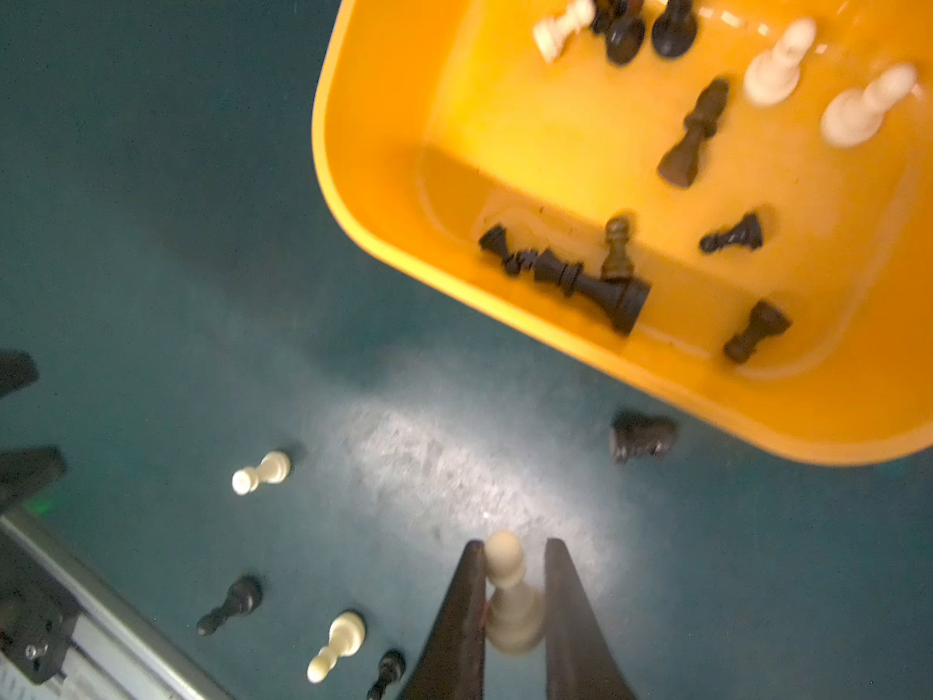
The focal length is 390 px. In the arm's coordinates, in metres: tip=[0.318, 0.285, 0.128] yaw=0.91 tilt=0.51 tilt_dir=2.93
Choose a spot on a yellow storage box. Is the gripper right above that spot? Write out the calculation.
Yellow storage box: at (360, 181)
Where the gripper would land: (503, 569)
Gap right in the picture ≈ -0.079 m
Gap up in the picture ≈ 0.116 m
Picture right, in the arm's axes = (cos(yaw), sin(yaw)) = (cos(0.91), sin(0.91)) = (0.614, 0.790)
Picture up, in the arm's axes = (-sin(yaw), cos(yaw)) = (-0.790, 0.614)
Move = gap right * picture right + gap up * picture up = -0.079 * (0.614, 0.790) + 0.116 * (-0.790, 0.614) = (-0.140, 0.009) m
Target = tip + move = (0.318, 0.285) + (-0.140, 0.009) = (0.178, 0.294) m
Length of the move = sqrt((-0.140)^2 + 0.009^2) = 0.140 m
Lined up (within 0.02 m)? 0.140 >= 0.02, so no
